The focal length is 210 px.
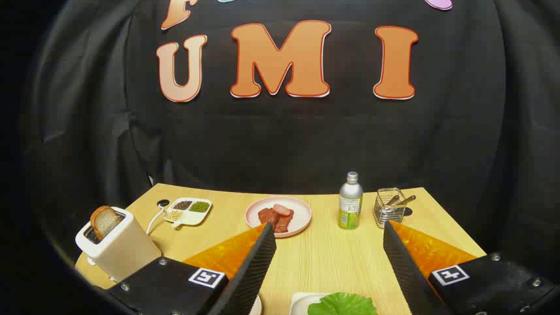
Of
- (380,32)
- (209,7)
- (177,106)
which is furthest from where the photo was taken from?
(177,106)

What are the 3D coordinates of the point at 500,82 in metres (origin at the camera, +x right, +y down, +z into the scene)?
(0.832, -0.323, 0.445)

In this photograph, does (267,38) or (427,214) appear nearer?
(427,214)

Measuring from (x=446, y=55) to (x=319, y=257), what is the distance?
34.68 inches

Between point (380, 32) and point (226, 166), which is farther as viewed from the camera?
point (226, 166)

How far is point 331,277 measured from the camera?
414mm

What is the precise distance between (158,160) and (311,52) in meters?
0.996

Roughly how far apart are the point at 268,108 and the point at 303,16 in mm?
416

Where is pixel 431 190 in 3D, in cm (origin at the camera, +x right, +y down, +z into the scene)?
(63.5, 18.1, 74.5)

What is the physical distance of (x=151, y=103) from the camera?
0.937 m

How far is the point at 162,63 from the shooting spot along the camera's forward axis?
2.683ft

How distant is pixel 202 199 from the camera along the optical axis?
785 mm

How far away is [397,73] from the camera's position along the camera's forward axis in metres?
0.612

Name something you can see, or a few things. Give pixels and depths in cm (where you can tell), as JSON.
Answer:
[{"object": "divided dish", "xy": [188, 209], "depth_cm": 70.9}, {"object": "small white tray", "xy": [300, 314]}, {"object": "counter", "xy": [324, 251], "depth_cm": 50.7}, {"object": "bottle", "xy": [350, 202], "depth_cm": 53.2}, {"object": "white toaster", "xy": [117, 251]}, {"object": "wire basket", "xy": [393, 211]}]

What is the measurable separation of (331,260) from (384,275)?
0.458 feet

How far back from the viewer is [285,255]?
1.671 ft

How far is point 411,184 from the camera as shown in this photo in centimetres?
76.7

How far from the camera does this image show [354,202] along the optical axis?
1.739 feet
